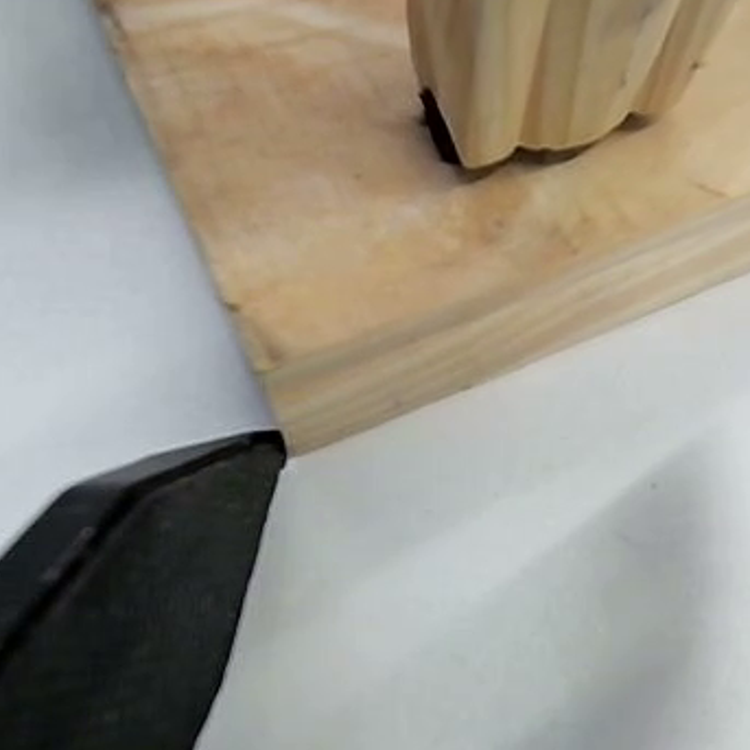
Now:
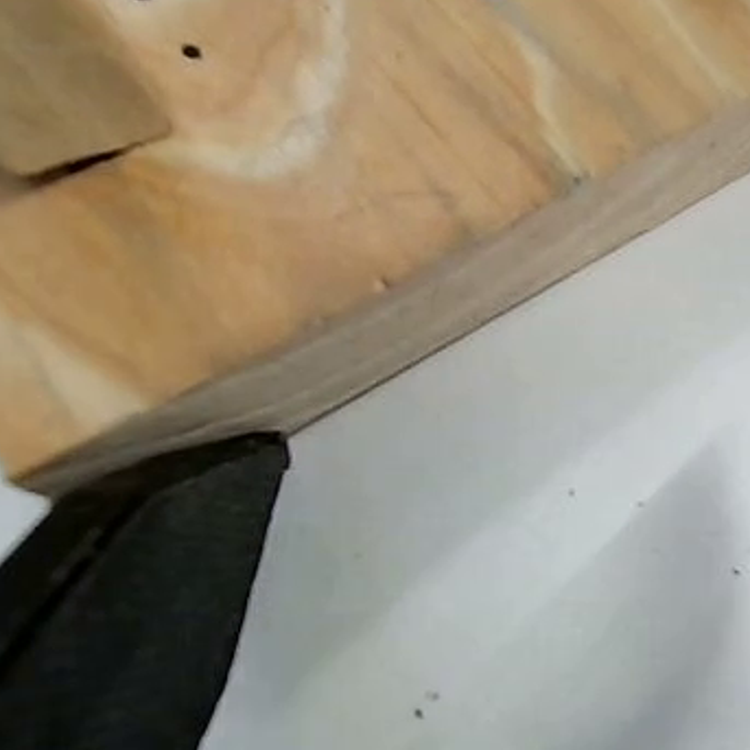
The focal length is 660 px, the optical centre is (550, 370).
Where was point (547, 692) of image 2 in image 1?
out of view
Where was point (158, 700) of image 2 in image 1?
on the gripper
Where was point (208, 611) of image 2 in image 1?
on the gripper
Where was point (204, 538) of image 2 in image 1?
on the gripper
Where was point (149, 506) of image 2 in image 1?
on the gripper
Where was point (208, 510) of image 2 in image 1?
on the gripper
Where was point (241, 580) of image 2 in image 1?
on the gripper
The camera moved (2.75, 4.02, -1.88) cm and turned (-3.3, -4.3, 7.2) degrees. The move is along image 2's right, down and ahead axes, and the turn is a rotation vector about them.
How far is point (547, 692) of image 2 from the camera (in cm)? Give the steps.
Match in image 1: out of view, so can't triangulate
Depth: about 10.4 cm
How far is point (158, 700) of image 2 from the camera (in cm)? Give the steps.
Match in image 1: it moves with the camera, so can't triangulate
Depth: about 6.9 cm
